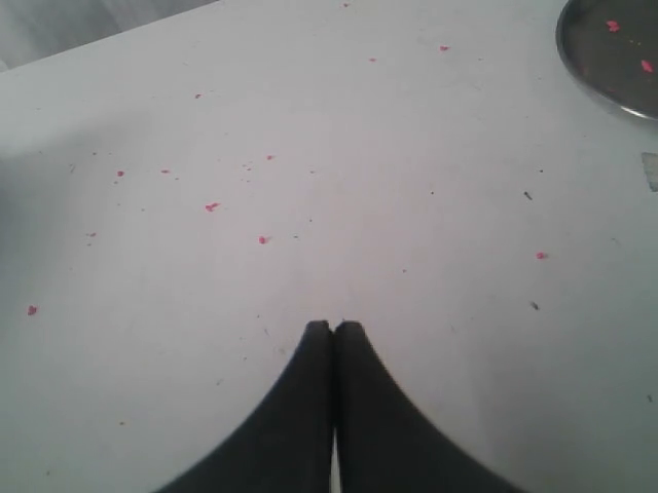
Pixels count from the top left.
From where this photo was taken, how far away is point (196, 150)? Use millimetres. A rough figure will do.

433 mm or so.

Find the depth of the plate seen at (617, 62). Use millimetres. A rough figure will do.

That's 349 mm.

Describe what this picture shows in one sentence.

A white surface is scattered with small pink-red and dark bits, with part of a round dark grey dish at the upper right and the dark tips of a gripper at the bottom.

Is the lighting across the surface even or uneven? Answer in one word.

Uneven

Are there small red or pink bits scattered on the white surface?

Yes, small red or pink bits are scattered across the white surface.

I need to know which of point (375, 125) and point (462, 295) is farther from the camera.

Point (375, 125) lies farther out.

